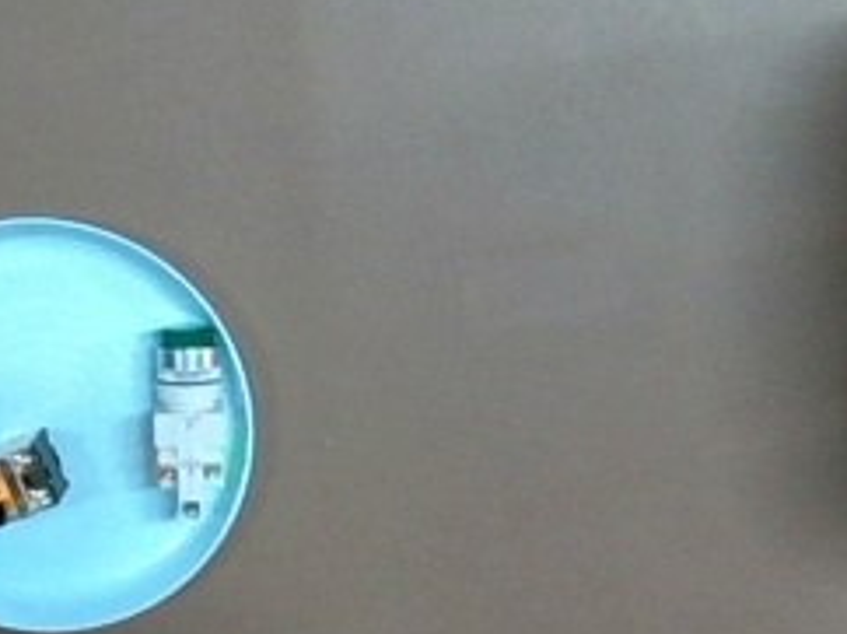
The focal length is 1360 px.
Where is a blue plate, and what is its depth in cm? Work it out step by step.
Location: (12, 327)
Edge pixels: (40, 218), (40, 628)
Apparent size = 628 - 218 = 410 px
Physical size ≈ 18.3 cm
Distance from the camera = focal length * physical size / apparent size = 1360 * 18.3 / 410 = 60.7 cm
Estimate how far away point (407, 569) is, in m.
0.626
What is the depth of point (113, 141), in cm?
57.4
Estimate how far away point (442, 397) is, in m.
0.605
